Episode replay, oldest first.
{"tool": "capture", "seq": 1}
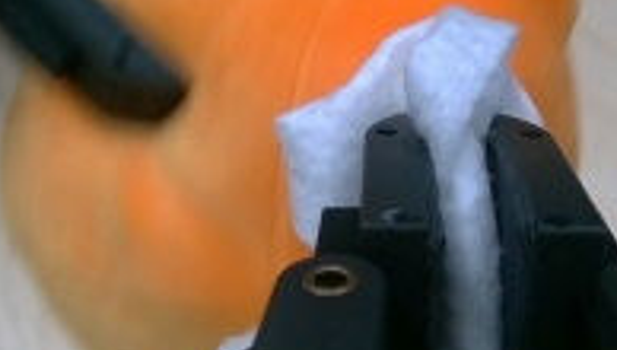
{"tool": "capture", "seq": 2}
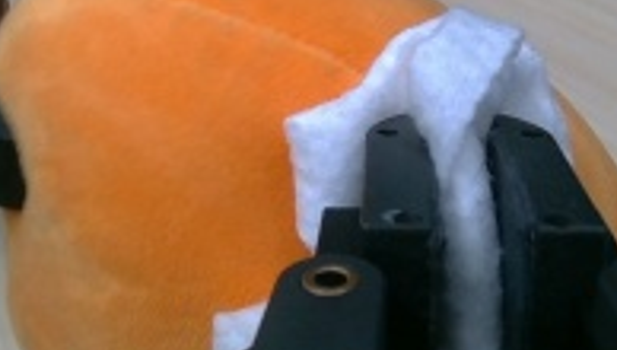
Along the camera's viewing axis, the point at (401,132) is 0.094 m out.
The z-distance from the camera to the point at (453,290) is 0.085 m.
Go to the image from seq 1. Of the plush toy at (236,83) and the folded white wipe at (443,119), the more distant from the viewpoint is the plush toy.
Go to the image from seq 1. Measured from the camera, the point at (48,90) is 0.138 m away.
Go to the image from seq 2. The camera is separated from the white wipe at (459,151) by 0.092 m.
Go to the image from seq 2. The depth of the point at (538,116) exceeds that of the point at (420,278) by 0.037 m.
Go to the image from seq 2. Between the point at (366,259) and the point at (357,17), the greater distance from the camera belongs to the point at (357,17).
